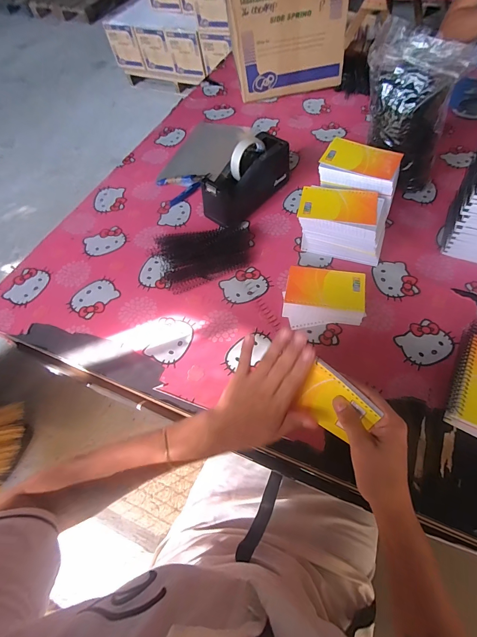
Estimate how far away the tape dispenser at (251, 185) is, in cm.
62.8
